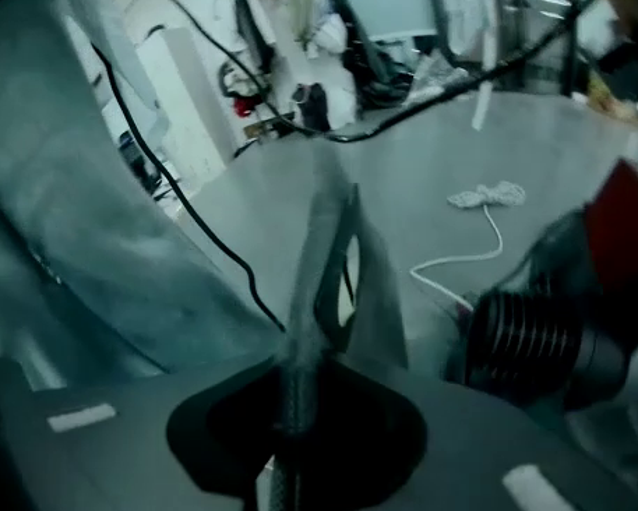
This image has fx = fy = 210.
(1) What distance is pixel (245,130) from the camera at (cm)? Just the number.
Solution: 231.1
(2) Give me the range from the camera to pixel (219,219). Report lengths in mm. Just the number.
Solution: 1137
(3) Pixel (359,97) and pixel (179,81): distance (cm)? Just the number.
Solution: 198.4
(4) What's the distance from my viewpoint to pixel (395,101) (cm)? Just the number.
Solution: 168.2
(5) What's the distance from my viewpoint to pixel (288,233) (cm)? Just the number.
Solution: 85.2
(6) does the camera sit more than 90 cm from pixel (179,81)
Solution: Yes
